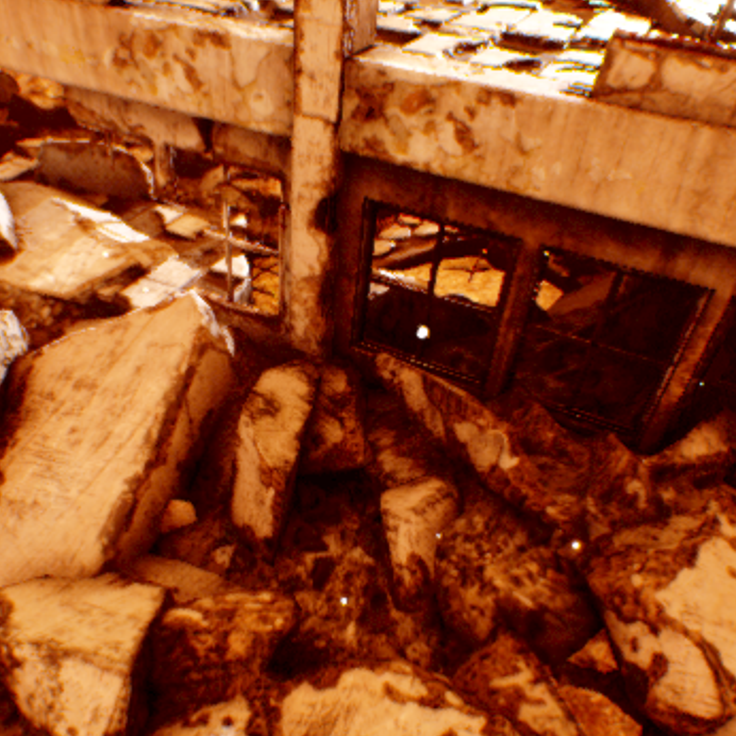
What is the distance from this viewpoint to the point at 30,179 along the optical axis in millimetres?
10407

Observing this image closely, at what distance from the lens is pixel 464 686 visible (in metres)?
4.41

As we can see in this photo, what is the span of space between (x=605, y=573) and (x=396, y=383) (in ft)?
8.37

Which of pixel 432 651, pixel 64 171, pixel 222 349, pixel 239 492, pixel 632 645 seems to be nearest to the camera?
pixel 632 645

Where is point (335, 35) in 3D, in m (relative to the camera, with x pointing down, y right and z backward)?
(-2.34, -0.25, -4.99)

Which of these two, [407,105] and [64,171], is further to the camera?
[64,171]

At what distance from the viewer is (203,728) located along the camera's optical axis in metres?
4.00

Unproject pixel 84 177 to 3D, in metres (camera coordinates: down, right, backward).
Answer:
(-2.72, -4.14, -9.82)

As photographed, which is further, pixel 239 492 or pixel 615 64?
pixel 239 492

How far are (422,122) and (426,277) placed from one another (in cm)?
414

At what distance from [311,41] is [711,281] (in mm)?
3334

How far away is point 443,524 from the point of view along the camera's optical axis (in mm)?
5353

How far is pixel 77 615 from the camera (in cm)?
461

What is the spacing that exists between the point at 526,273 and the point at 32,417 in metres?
4.45

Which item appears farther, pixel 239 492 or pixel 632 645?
pixel 239 492

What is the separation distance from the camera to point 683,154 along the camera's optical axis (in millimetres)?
4557

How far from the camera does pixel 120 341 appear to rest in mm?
6028

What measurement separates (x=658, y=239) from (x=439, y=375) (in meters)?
2.27

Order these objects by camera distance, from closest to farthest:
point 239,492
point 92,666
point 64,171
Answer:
point 92,666, point 239,492, point 64,171

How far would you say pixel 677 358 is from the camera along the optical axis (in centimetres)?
543

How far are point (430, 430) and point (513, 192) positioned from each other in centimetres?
208

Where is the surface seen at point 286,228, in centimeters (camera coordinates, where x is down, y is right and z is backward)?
(-124, -77, -626)

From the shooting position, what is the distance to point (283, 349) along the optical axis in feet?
23.2
